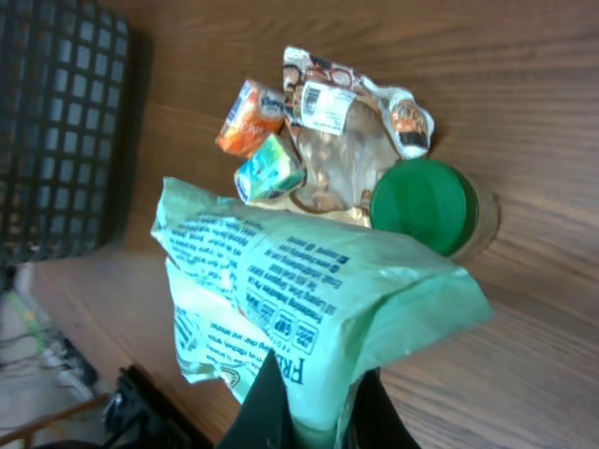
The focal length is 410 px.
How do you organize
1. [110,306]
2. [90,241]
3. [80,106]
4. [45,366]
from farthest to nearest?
1. [45,366]
2. [110,306]
3. [90,241]
4. [80,106]

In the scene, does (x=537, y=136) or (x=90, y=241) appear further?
(x=90, y=241)

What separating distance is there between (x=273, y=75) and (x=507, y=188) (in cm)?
28.2

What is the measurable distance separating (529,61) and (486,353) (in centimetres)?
22.1

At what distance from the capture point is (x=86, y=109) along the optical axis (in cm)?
54.4

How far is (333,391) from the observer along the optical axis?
6.6 cm

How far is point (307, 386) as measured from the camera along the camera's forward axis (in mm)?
67

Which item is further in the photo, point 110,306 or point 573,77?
point 110,306

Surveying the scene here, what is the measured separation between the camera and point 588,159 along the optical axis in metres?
0.259

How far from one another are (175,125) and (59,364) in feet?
7.854

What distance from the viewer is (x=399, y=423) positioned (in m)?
0.062

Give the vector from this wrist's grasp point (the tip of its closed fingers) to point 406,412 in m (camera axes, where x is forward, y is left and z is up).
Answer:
(0.237, -0.082, -0.123)

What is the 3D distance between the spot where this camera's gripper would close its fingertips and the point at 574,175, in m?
0.258

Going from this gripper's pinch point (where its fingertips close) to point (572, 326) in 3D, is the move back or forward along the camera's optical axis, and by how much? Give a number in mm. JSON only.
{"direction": "forward", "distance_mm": 165}

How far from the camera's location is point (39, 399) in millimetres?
2615

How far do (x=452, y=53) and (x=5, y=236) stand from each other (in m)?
0.528

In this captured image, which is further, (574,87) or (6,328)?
(6,328)

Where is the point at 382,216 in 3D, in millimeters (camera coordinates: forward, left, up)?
(263, -55, 5)

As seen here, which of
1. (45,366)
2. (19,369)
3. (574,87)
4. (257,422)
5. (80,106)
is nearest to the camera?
(257,422)

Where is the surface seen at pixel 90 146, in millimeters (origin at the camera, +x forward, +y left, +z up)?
(558, 276, 104)

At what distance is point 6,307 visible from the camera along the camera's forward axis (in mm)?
2942

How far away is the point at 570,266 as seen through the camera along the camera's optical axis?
10.32 inches

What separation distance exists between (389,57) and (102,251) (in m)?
0.542

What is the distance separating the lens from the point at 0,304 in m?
3.026

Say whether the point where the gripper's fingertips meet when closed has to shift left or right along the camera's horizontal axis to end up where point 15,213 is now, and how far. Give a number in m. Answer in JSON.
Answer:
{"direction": "left", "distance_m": 0.343}

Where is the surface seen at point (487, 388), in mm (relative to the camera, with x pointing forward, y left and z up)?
(292, -141, -123)

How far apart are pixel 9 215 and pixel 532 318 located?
1.836 feet
